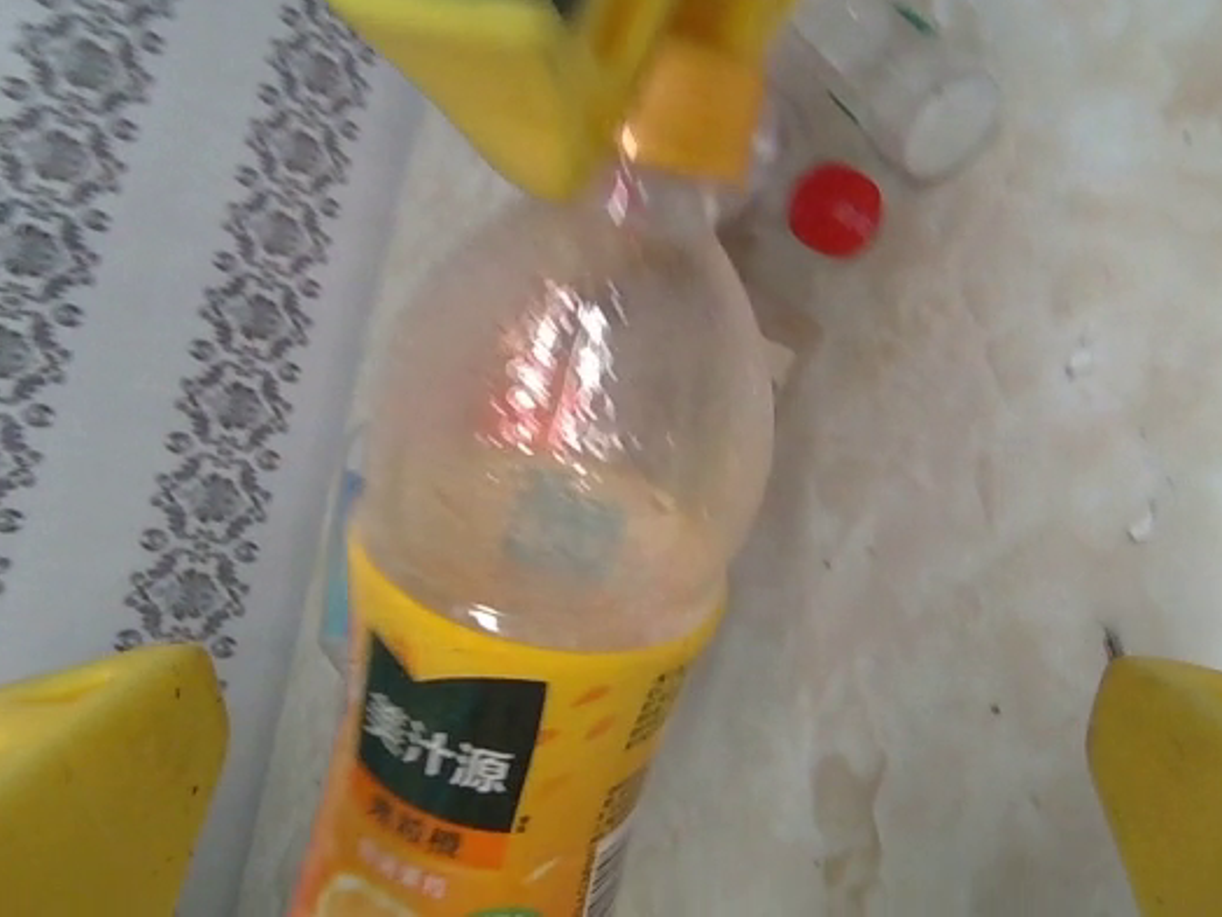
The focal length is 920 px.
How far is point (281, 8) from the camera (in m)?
0.622
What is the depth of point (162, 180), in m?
0.567
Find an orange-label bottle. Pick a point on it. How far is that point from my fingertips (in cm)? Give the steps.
Where the fingertips would meet: at (656, 699), depth: about 9.4 cm
Orange-label bottle: at (486, 778), depth: about 12.9 cm
Ahead = object depth - fingertip depth = 12.9 - 9.4 = 3.5 cm
Right of the fingertips: about -2.4 cm
Down from the fingertips: about 2.4 cm
Distance = sqrt(ahead^2 + right^2 + down^2) = sqrt(3.5^2 + (-2.4)^2 + 2.4^2) = 4.9 cm
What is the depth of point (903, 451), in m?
0.306
